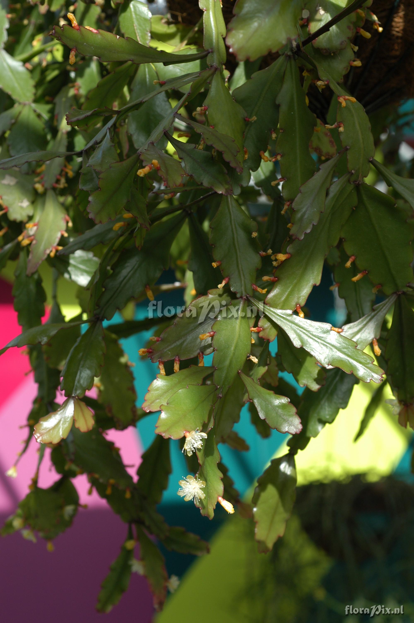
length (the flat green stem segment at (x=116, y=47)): 10 centimeters
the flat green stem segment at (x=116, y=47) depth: 49 centimeters
